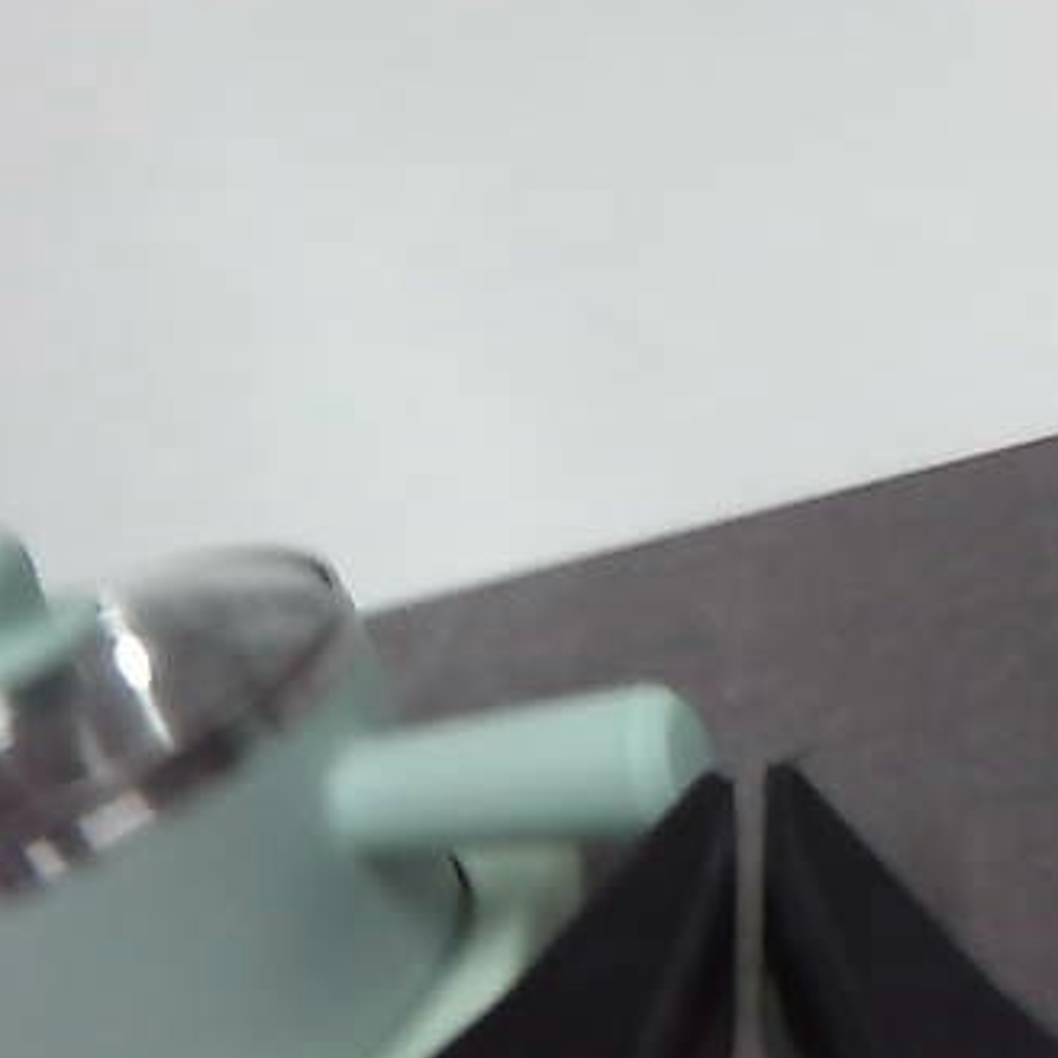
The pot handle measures 2.9 cm across.
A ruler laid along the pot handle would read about 8.9 cm.
